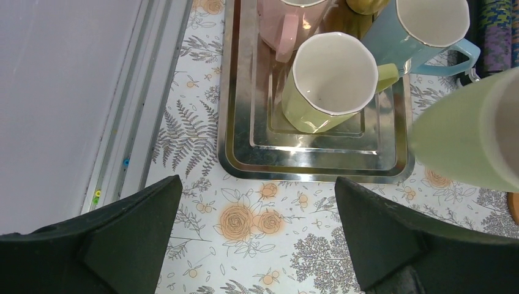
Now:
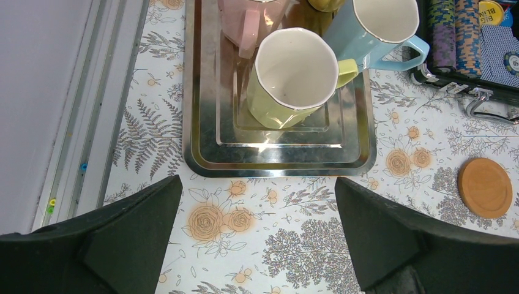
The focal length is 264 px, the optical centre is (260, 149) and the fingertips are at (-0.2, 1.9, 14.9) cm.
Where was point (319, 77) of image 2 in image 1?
[357, 82]
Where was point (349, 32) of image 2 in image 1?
[391, 36]
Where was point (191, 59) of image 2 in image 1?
[229, 62]
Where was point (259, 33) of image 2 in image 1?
[297, 38]
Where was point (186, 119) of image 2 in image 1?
[222, 120]
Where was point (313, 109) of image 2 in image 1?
[350, 115]
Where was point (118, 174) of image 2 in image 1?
[156, 171]
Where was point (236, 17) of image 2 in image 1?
[274, 21]
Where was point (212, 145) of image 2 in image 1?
[246, 147]
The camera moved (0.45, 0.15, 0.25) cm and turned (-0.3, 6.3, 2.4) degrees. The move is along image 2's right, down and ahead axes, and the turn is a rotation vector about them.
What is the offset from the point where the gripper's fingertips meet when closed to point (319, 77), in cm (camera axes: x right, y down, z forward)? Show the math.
In image 1: (357, 82)
Lens distortion: small
Without the rotation = (357, 82) rotated by (0.3, -6.3, -2.4) degrees = (323, 79)
Disparity in x = 323 - 319 = 4 px, too small to triangulate
Depth by eye: about 27.7 cm
Right of the camera = (x - centre x) * depth / focal length = (319 - 260) * 27.7 / 264 = 6.2 cm
Down from the camera = (y - centre y) * depth / focal length = (77 - 149) * 27.7 / 264 = -7.6 cm
From the fingertips = (right, down, depth) - fingertips = (6.2, -7.6, 27.7) - (-0.2, 1.9, 14.9) = (6.4, -9.5, 12.8) cm
Between the fingers? no
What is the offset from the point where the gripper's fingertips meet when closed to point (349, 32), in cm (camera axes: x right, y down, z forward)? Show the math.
In image 1: (391, 36)
Lens distortion: small
Without the rotation = (391, 36) rotated by (0.3, -6.3, -2.4) degrees = (352, 35)
Disparity in x = 352 - 349 = 3 px, too small to triangulate
Depth by eye: about 28.5 cm
Right of the camera: about 9.7 cm
Down from the camera: about -12.8 cm
From the fingertips = (right, down, depth) - fingertips = (9.7, -12.8, 28.5) - (-0.2, 1.9, 14.9) = (9.9, -14.7, 13.6) cm
Between the fingers? no
